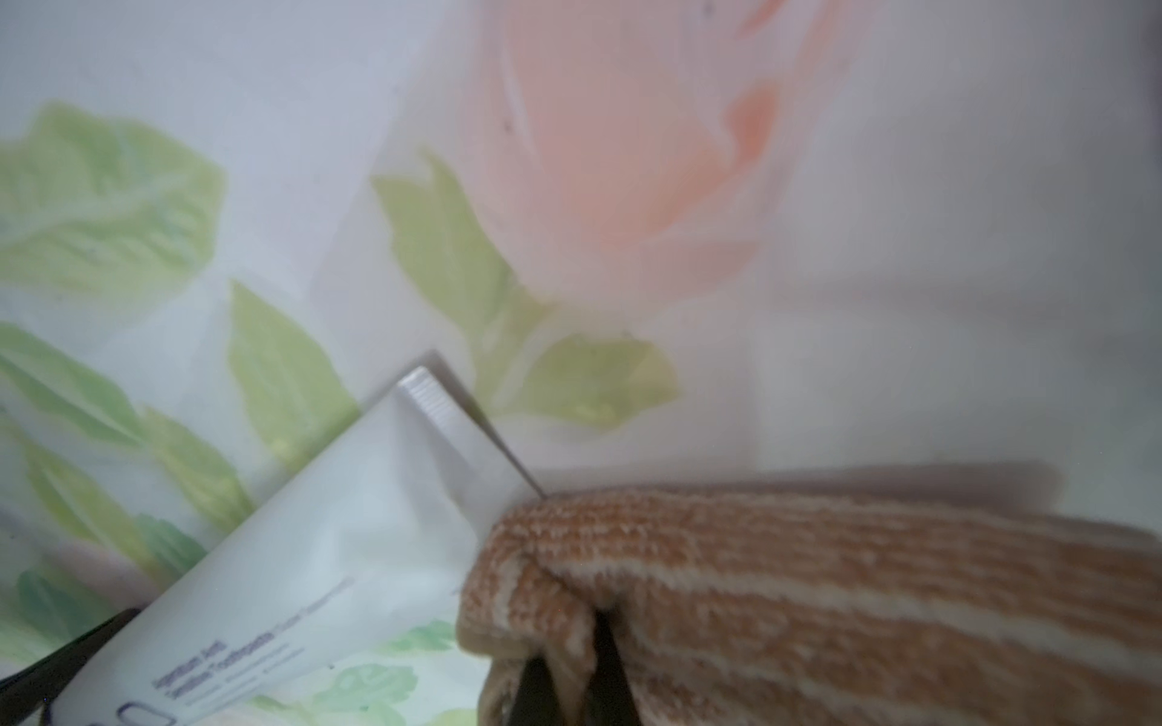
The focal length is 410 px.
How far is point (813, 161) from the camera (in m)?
0.050
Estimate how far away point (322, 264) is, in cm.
6.6
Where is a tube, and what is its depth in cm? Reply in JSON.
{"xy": [336, 568], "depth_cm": 8.8}
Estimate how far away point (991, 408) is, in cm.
6.1
